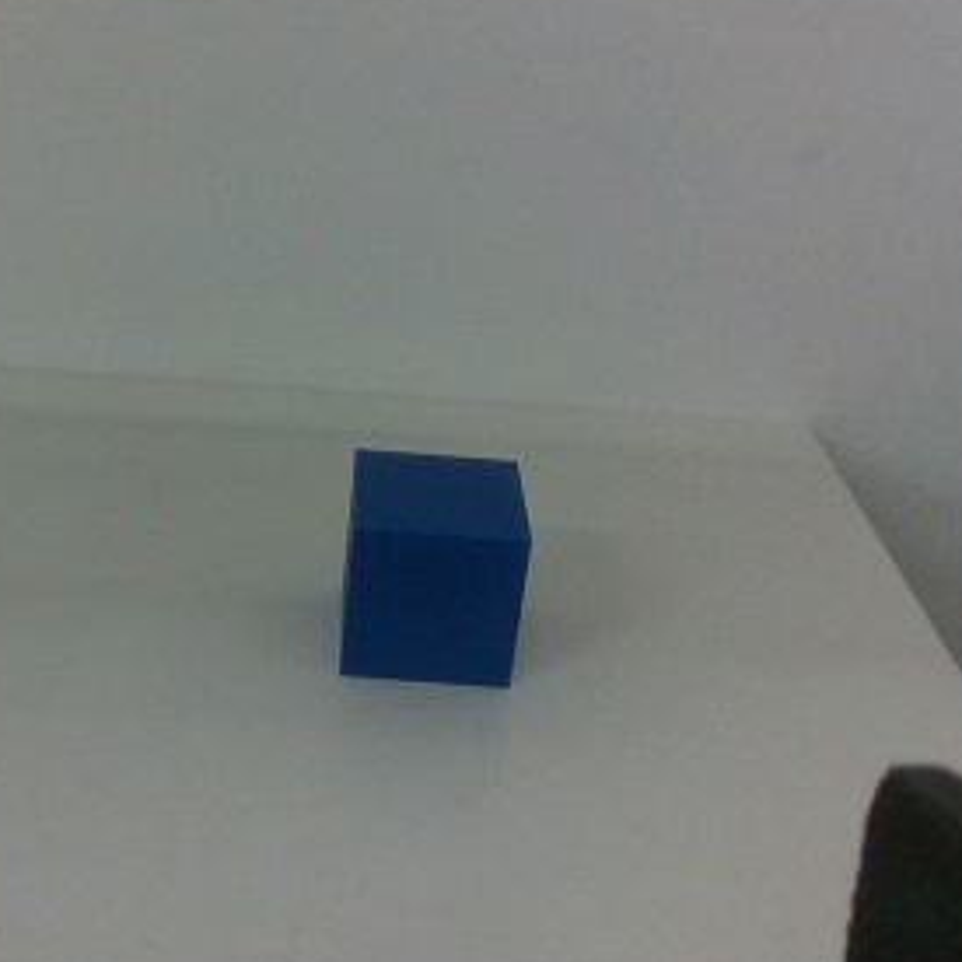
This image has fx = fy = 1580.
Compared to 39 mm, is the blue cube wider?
yes
